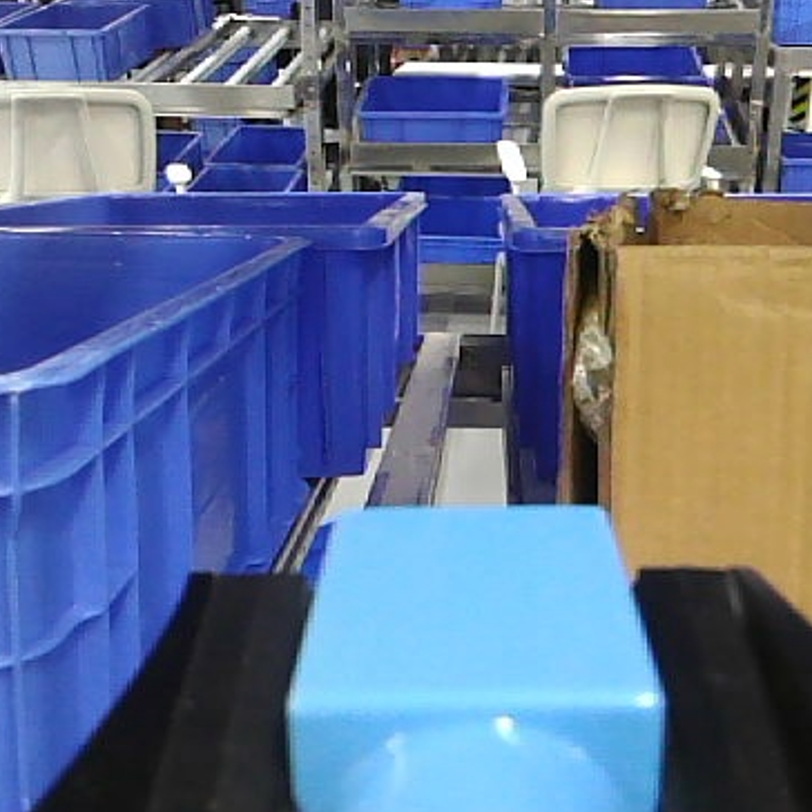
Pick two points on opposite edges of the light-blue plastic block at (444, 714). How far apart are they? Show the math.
True span ~ 2.9 cm
Opposite edges: (288, 714), (663, 714)
Span in pixels = 663 - 288 = 375 px
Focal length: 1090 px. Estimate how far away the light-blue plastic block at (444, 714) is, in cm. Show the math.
Distance from the camera = focal length * true span / span in pixels = 1090 * 2.9 / 375 = 8.4 cm
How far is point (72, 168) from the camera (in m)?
2.23
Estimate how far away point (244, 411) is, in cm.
56.0
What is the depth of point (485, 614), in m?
0.10
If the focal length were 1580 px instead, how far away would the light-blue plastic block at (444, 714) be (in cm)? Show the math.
Distance from the camera = focal length * true span / span in pixels = 1580 * 2.9 / 375 = 12.2 cm
